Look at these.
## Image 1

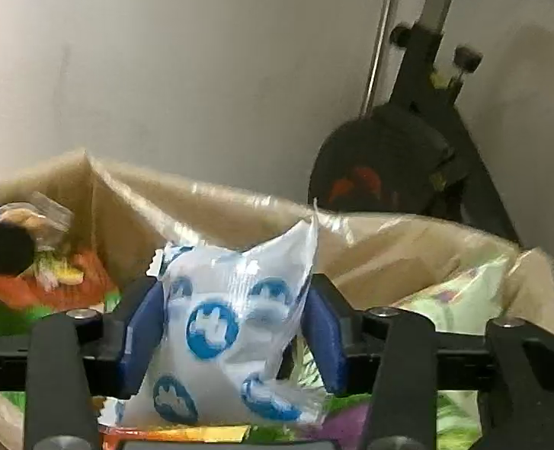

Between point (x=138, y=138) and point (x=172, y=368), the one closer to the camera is point (x=172, y=368).
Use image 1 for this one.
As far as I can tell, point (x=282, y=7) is 1248 millimeters from the camera.
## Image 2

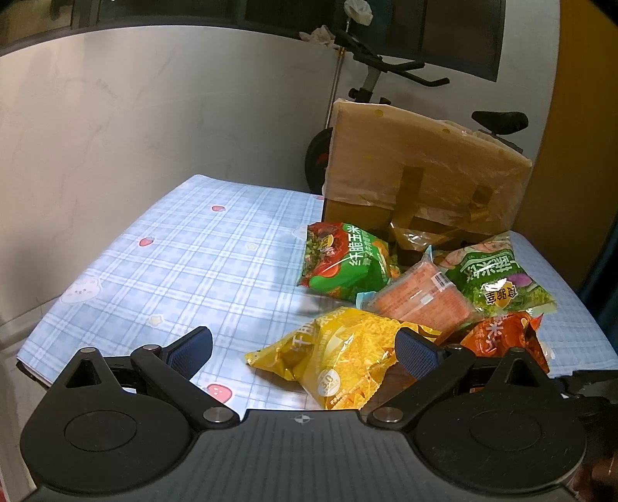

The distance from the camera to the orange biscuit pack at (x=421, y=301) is 274 millimeters.
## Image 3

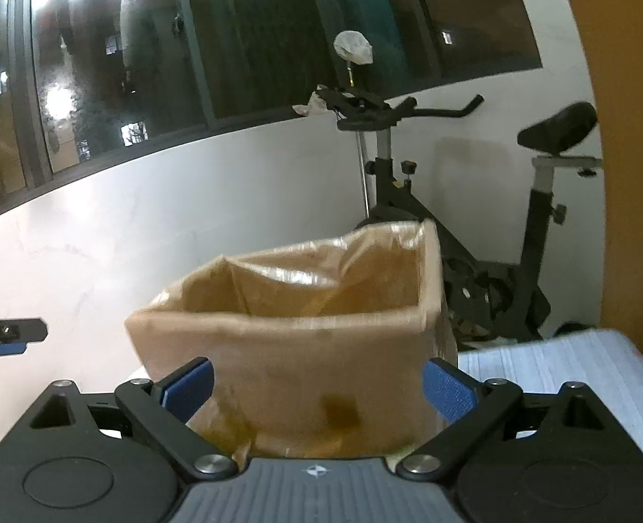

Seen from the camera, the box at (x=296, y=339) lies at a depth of 233 millimeters.
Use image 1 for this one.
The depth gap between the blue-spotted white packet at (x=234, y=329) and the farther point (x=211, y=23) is 1050 millimeters.
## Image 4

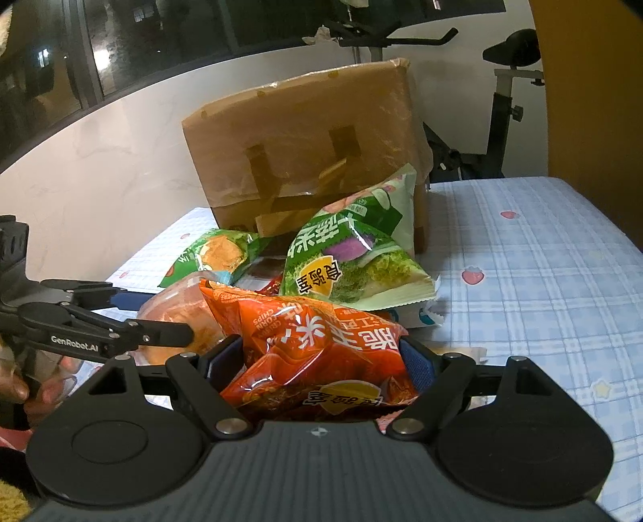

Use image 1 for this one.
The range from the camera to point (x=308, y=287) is 131 millimeters.
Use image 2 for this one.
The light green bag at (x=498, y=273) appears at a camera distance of 290 millimeters.
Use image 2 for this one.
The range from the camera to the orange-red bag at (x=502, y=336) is 200 millimeters.
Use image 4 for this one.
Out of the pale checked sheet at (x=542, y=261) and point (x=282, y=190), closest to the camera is the pale checked sheet at (x=542, y=261).
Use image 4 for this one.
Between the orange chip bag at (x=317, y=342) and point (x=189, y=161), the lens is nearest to the orange chip bag at (x=317, y=342).
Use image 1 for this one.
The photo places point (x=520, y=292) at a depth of 250 millimeters.
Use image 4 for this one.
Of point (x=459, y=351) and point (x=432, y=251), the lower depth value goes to point (x=459, y=351).
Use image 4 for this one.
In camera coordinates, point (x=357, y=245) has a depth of 211 millimeters.
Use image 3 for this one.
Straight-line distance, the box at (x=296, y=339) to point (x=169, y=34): 1537 millimeters.
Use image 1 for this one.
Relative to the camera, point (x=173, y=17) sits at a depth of 1129 millimeters.
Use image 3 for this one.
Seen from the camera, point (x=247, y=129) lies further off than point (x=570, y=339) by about 866 millimeters.
